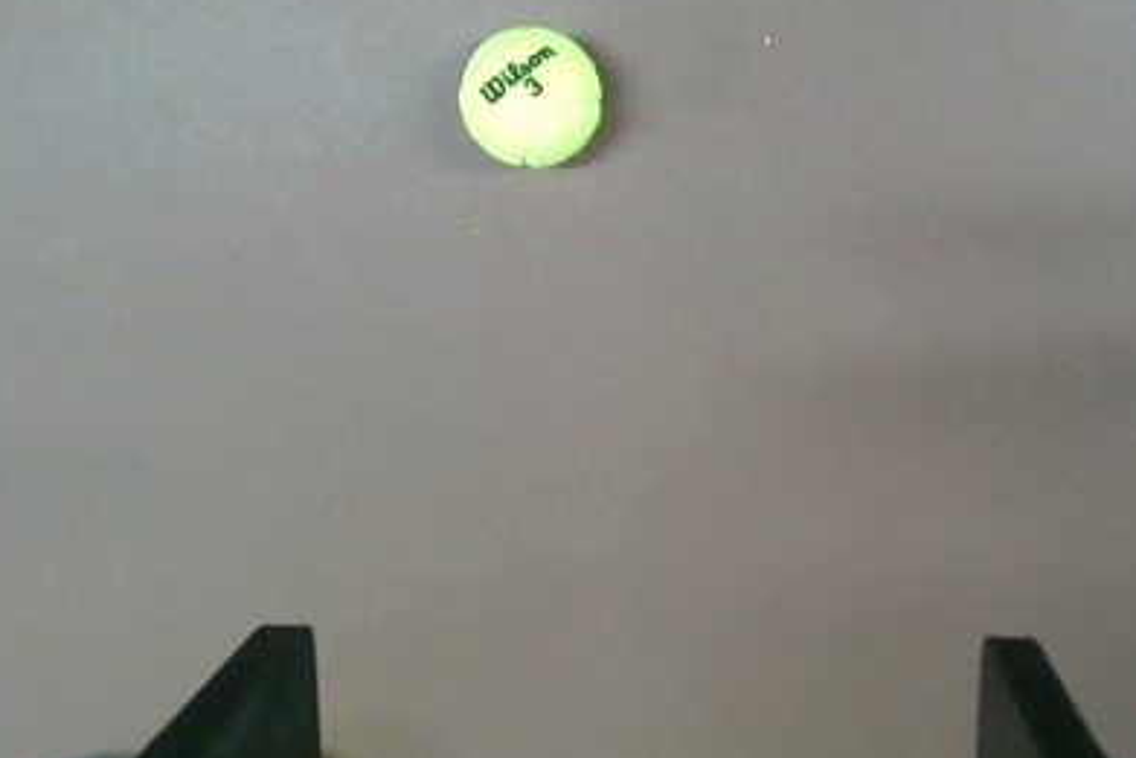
[INFO] required jaw opening for the tennis ball @ [533, 85] (centimetres): 6.6
